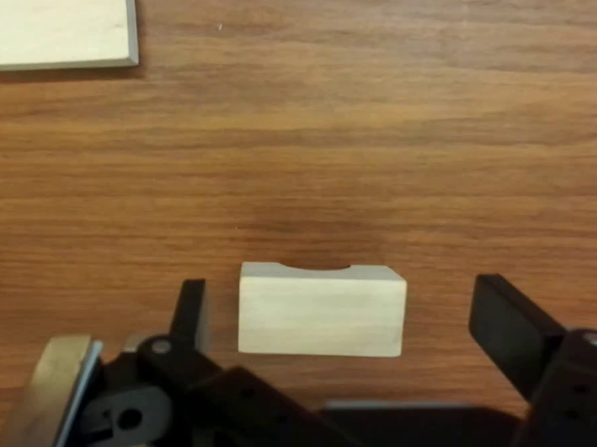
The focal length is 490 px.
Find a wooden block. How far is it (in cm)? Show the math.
Position in the image: (322, 316)
Edge pixels: (238, 307), (404, 312)
Size in the image = √((404 − 238)² + (312 − 307)²) = 166 px
True size ≈ 5.9 cm
Depth = focal length × true size / size in the image = 490 × 5.9 / 166 = 17.4 cm
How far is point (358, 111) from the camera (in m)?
0.199
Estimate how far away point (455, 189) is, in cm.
20.4
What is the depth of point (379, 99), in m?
0.198
